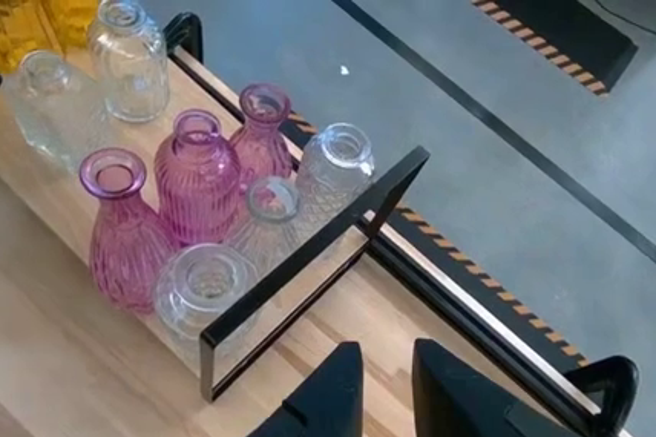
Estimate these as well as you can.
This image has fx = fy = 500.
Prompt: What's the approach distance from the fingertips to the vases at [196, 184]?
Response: 24.8 centimeters.

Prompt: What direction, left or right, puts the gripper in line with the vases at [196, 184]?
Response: Left.

